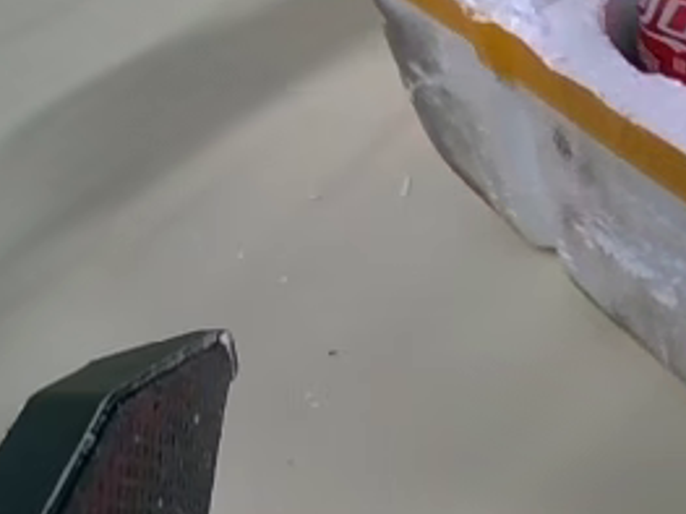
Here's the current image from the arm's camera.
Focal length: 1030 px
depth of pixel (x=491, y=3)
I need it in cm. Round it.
24
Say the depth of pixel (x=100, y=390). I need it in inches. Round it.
3
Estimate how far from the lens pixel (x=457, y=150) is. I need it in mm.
326
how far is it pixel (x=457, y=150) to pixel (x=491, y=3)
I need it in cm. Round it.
9
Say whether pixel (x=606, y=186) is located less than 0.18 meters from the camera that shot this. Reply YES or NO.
NO
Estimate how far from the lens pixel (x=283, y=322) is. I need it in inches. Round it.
13
